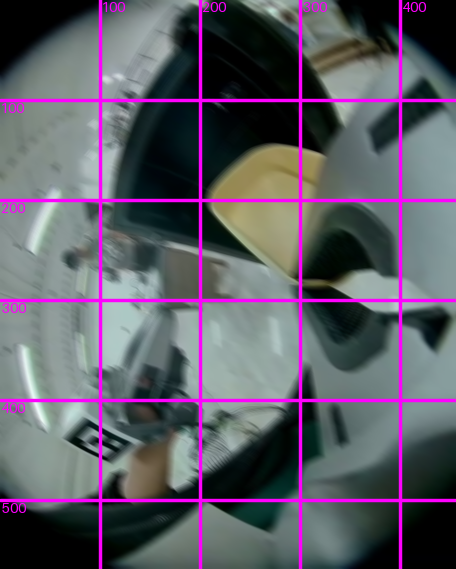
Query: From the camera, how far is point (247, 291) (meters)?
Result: 1.3 meters
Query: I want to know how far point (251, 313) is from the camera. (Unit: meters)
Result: 1.3 meters
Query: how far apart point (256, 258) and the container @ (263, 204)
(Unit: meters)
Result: 0.4 meters
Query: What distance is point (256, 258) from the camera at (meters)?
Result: 0.5 meters
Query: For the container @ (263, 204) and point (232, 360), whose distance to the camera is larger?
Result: point (232, 360)
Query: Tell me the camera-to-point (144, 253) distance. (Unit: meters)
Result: 1.5 meters
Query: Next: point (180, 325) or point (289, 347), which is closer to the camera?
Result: point (289, 347)
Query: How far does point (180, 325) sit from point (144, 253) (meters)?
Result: 1.6 meters
